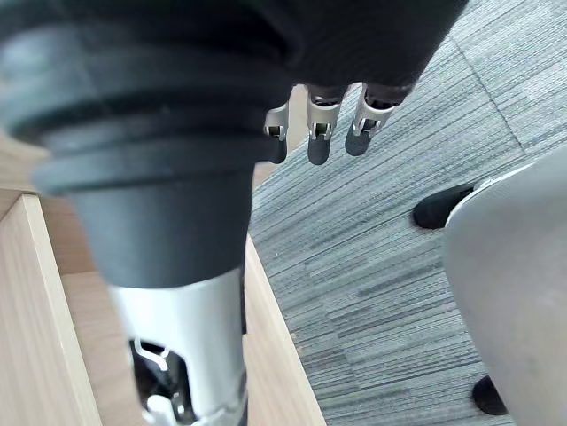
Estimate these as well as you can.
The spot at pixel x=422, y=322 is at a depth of 0.544m.
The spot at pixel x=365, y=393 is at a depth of 0.596m.
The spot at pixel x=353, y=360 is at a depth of 0.609m.
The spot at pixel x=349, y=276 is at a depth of 0.612m.
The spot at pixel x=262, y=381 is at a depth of 0.655m.
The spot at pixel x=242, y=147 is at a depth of 0.057m.
